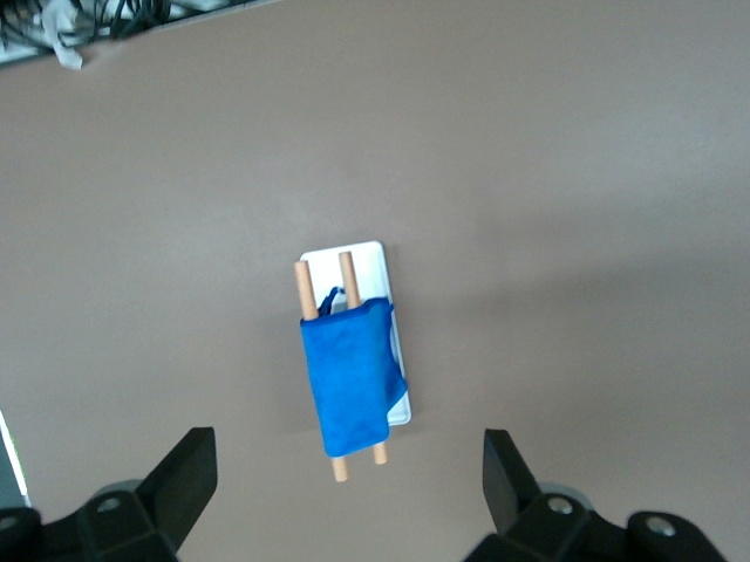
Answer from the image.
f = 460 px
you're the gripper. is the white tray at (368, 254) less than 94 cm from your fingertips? Yes
